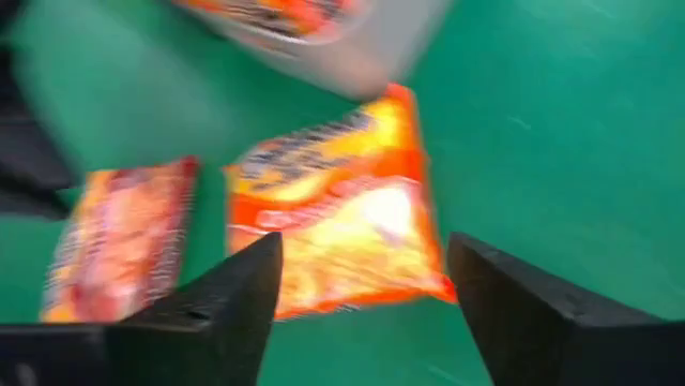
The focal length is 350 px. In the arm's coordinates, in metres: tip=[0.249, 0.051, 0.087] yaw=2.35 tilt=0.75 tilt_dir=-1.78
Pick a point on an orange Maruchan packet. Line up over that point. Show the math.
Orange Maruchan packet: pixel (326, 183)
Where the gripper would land: (422, 260)
Offset right in the picture ≈ -0.046 m
Offset up in the picture ≈ 0.040 m
Picture right, in the arm's axes = (cos(yaw), sin(yaw)) = (cos(2.35), sin(2.35)) = (-0.703, 0.711)
Picture up, in the arm's axes = (-sin(yaw), cos(yaw)) = (-0.711, -0.703)
Move = offset right · picture right + offset up · picture up = -0.046 · (-0.703, 0.711) + 0.040 · (-0.711, -0.703) = (0.004, -0.061) m
Goal = tip + move = (0.249, 0.051) + (0.004, -0.061) = (0.253, -0.010) m
Length of the move = √(0.004² + (-0.061)²) = 0.061 m
Lined up to begin with (within 0.02 m)? 0.061 ≥ 0.02, so no
